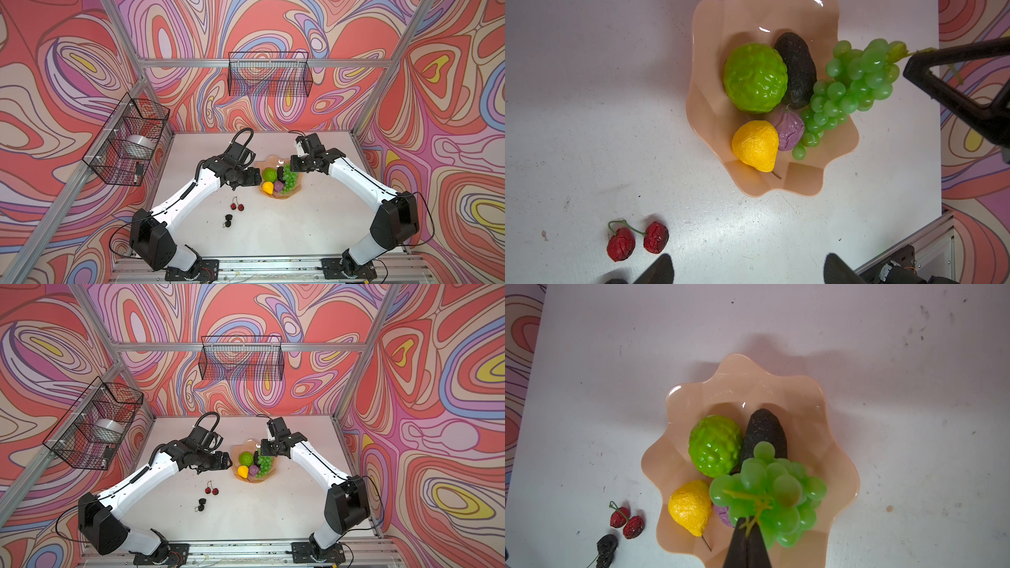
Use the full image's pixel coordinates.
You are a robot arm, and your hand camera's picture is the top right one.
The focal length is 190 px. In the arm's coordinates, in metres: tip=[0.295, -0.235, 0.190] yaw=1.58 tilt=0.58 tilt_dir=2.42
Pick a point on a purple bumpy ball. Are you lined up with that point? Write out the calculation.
Purple bumpy ball: at (788, 129)
Spot straight below the gripper: (690, 192)
Error right in the picture ~ 0.110 m
Error up in the picture ~ 0.075 m
Picture right, in the arm's axes = (cos(yaw), sin(yaw)) = (cos(1.58), sin(1.58)) = (-0.009, 1.000)
Picture up, in the arm's axes = (-sin(yaw), cos(yaw)) = (-1.000, -0.009)
Move = error right * picture right + error up * picture up = 0.110 * (-0.009, 1.000) + 0.075 * (-1.000, -0.009) = (-0.076, 0.109) m
New position = tip + move = (0.295, -0.235) + (-0.076, 0.109) = (0.219, -0.126) m
Distance to move = sqrt((-0.076)**2 + 0.109**2) = 0.133 m
Lined up (within 0.02 m)? 0.133 >= 0.02, so no
